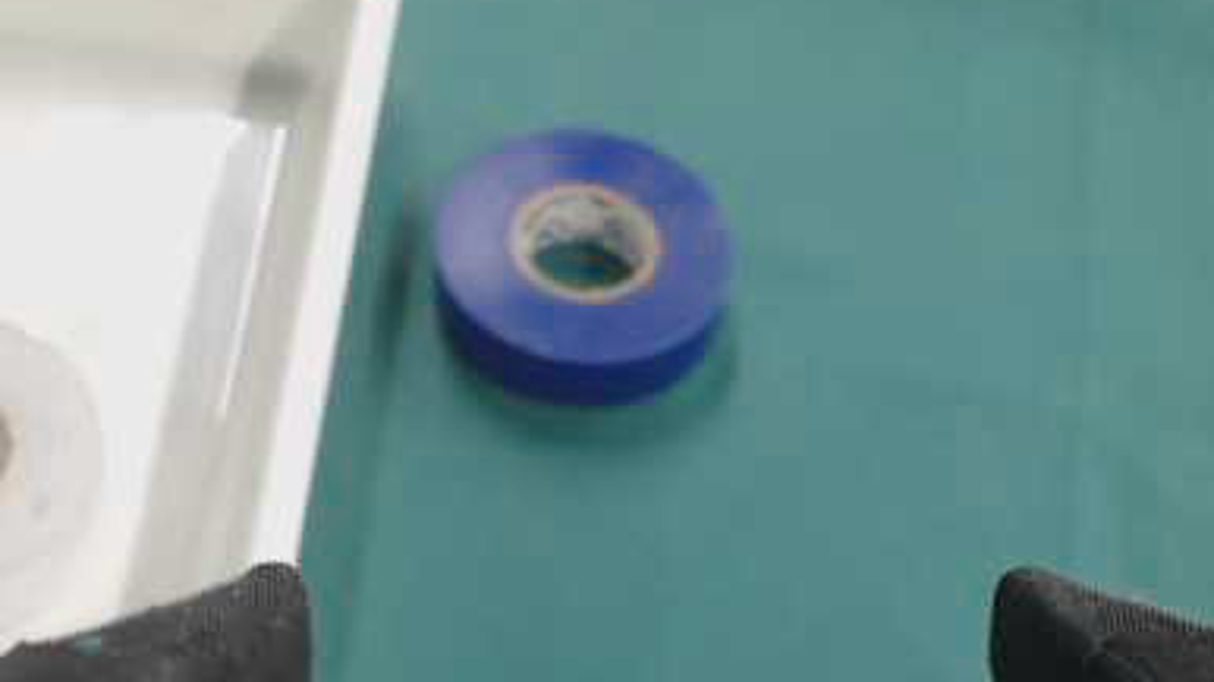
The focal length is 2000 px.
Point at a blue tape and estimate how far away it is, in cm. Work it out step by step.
Pixel: (573, 344)
Endpoints: (438, 267), (728, 267)
Apparent size = 728 − 438 = 290 px
Real size ≈ 7.2 cm
Depth = focal length × real size ÷ apparent size = 2000 × 7.2 ÷ 290 = 49.7 cm
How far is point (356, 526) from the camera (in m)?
0.469
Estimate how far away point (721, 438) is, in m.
0.493
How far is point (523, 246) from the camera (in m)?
0.498
